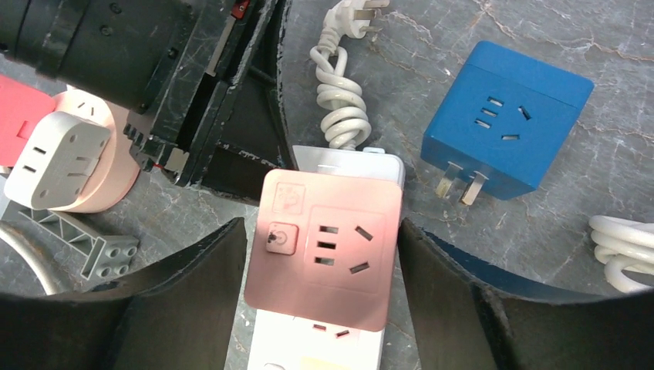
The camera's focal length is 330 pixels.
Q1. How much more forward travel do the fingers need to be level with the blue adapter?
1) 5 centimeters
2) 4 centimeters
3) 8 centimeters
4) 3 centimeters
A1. 1

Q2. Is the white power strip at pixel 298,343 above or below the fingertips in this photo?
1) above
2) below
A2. 2

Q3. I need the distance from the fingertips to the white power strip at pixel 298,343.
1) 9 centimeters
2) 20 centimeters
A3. 1

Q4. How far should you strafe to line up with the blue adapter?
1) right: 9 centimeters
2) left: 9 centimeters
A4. 1

